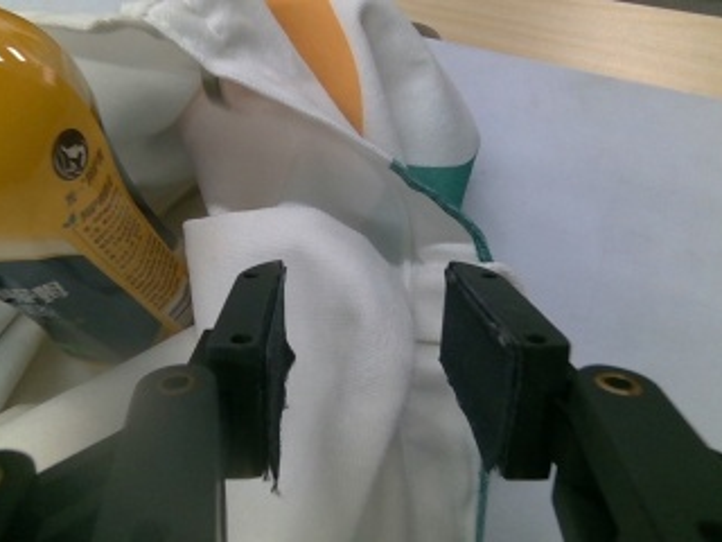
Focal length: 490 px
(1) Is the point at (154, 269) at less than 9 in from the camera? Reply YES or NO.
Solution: YES
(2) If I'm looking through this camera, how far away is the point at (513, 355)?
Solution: 75 mm from the camera.
